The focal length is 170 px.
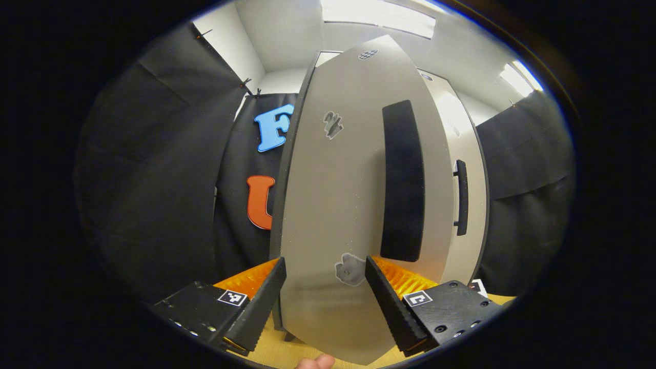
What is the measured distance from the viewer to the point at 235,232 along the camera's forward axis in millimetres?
666

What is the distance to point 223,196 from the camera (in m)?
0.668
